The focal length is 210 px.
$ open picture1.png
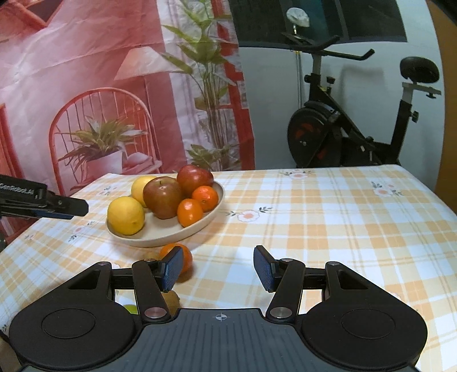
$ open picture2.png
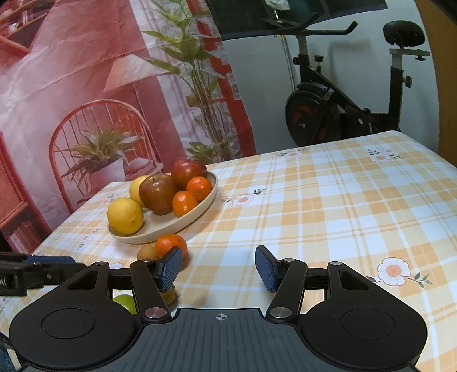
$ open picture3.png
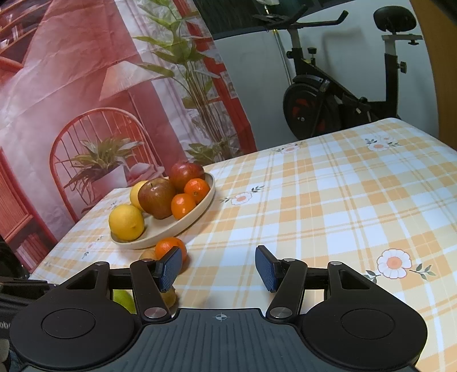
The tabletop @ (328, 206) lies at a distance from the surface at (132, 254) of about 270 mm.
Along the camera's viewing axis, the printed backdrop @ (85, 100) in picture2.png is 599 mm out.
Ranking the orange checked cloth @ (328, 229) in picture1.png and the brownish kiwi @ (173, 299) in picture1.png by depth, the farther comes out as the orange checked cloth.
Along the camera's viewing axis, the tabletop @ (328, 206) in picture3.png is 211 mm out.
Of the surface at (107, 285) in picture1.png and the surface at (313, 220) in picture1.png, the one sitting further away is the surface at (313, 220) in picture1.png.
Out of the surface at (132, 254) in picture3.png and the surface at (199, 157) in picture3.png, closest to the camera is the surface at (132, 254) in picture3.png.
